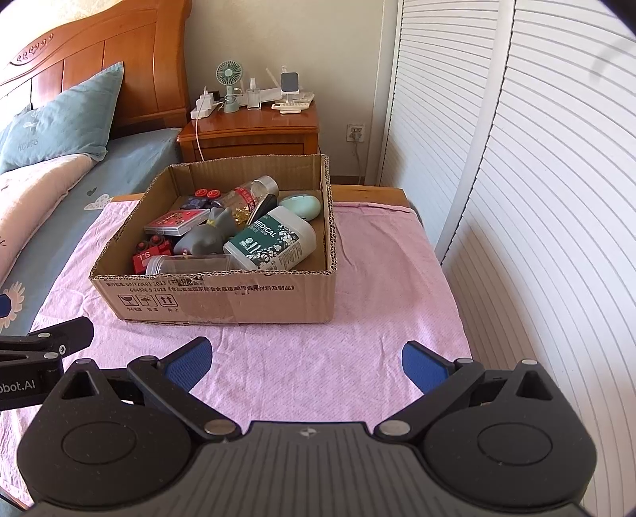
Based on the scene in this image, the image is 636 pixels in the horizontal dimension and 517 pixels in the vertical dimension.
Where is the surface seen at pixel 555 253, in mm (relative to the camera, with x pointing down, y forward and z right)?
(-28, 316, 353)

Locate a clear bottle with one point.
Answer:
[250,194]

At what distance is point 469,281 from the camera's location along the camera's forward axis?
1.891 feet

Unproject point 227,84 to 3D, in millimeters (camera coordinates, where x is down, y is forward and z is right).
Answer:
(-702, 907, -307)

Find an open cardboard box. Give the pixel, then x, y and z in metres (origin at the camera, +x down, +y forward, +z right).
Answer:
(222, 296), at (0.021, 0.260, -0.079)

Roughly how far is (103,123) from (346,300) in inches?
41.80

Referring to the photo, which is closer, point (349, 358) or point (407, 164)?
point (349, 358)

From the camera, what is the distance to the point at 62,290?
0.323 meters

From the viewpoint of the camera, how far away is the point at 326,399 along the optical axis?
247 mm

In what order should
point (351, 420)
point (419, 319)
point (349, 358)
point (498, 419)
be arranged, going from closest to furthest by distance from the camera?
point (498, 419) < point (351, 420) < point (349, 358) < point (419, 319)

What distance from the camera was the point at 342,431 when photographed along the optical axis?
0.056 m

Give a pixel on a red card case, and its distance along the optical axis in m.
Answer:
(175, 220), 0.333 m

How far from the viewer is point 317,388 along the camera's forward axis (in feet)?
0.837

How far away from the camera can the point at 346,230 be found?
1.328 ft

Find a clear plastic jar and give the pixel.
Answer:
(187, 265)

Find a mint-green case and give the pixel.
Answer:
[302, 206]

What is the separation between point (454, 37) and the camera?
1.644 feet

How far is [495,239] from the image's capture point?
0.474 meters

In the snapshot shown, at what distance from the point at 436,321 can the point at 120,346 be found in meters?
0.351

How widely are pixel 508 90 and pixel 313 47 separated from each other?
0.914 m

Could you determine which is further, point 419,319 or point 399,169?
point 399,169

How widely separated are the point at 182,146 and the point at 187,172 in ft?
1.911
